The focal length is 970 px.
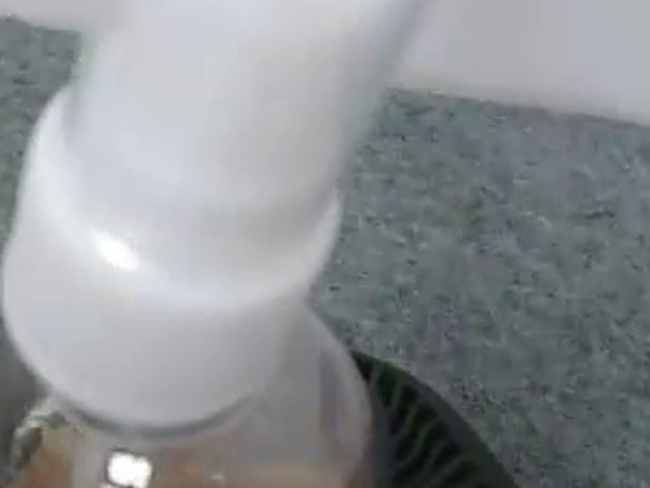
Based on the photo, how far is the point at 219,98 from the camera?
2.60 inches

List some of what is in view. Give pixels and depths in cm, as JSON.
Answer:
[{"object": "held bottle", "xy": [184, 296], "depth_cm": 7.7}]

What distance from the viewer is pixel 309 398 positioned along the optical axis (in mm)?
105

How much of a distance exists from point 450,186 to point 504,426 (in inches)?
3.06

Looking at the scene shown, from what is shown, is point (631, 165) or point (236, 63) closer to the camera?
point (236, 63)

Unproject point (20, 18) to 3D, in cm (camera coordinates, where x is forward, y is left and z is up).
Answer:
(32.0, 10.4, 7.7)

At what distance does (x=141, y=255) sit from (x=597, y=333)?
22.0cm

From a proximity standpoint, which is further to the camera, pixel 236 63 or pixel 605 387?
pixel 605 387

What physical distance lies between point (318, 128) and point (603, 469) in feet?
0.68

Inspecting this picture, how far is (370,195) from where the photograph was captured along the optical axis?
0.30m

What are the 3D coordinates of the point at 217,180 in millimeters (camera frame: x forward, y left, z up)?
(71, 8, 5)

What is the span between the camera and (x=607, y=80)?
0.33m

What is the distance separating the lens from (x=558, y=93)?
33.8 centimetres

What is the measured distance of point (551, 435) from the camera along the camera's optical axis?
10.11 inches

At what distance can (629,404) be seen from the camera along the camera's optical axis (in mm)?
265

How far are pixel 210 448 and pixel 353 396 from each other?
0.02 m

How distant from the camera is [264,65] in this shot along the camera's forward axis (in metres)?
0.06

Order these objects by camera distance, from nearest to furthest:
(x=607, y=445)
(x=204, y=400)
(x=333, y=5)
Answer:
1. (x=333, y=5)
2. (x=204, y=400)
3. (x=607, y=445)
